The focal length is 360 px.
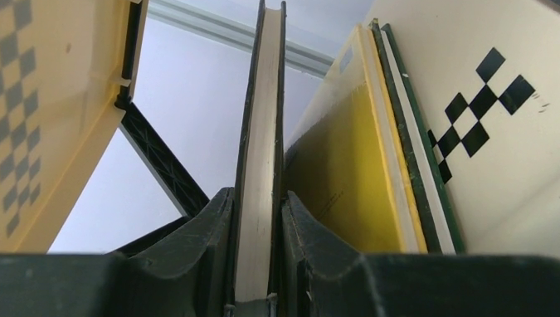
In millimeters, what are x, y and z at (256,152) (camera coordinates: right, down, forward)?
(-9, -2, 137)

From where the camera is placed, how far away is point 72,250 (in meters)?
0.43

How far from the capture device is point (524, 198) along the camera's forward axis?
5.01 inches

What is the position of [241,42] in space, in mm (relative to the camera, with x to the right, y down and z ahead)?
(-65, -194, 597)

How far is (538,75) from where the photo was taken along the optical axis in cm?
13.7

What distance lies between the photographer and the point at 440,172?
176mm

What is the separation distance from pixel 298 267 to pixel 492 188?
0.328 feet

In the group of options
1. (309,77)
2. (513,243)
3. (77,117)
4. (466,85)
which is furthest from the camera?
(309,77)

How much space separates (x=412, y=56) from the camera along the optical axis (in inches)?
9.02

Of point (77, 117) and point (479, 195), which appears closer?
point (479, 195)

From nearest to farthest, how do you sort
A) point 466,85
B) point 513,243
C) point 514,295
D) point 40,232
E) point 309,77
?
1. point 514,295
2. point 513,243
3. point 466,85
4. point 40,232
5. point 309,77

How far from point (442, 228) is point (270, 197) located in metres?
0.07

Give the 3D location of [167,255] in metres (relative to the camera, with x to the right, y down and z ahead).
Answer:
(-0.025, 0.021, 0.079)

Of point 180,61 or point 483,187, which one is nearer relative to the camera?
point 483,187

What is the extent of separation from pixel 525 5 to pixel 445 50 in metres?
0.05

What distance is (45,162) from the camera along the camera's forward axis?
0.712ft

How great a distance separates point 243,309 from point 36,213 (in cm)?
19.7

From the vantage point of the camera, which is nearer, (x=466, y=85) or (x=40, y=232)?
(x=466, y=85)

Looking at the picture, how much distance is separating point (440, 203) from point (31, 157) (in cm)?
21.4

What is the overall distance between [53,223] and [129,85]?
0.483ft

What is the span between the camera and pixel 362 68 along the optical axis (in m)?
0.22

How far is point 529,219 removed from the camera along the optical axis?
12.1 cm

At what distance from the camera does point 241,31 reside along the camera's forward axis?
591 millimetres
